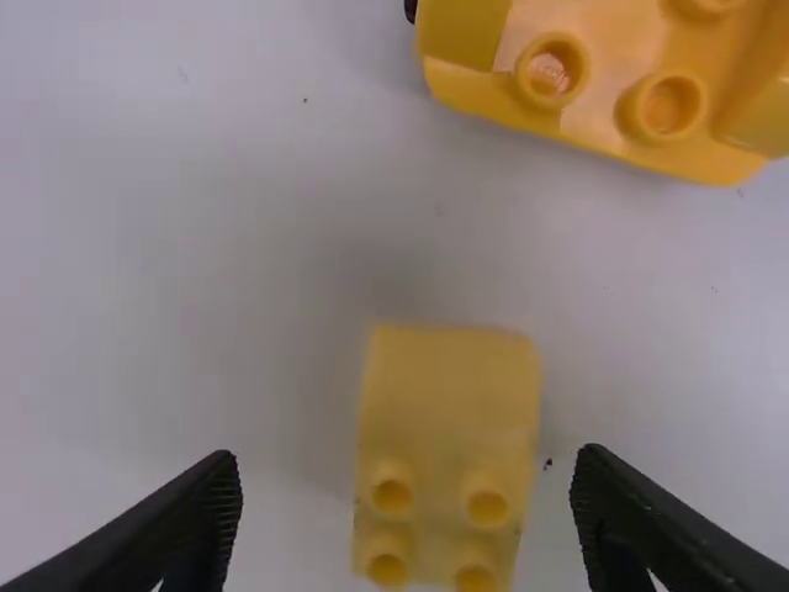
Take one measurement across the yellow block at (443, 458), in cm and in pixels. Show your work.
Physical size ≈ 3.2 cm
Opposite edges: (355, 454), (534, 464)
Apparent size = √((534 - 355)² + (464 - 454)²) = 179 px
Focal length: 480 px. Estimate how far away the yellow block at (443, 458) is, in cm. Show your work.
Distance from the camera = focal length × physical size / apparent size = 480 × 3.2 / 179 = 8.6 cm
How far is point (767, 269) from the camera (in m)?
0.091
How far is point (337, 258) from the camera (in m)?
0.097
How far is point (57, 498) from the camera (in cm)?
12.2
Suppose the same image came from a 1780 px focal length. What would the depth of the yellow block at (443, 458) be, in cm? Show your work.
Distance from the camera = focal length × physical size / apparent size = 1780 × 3.2 / 179 = 31.8 cm
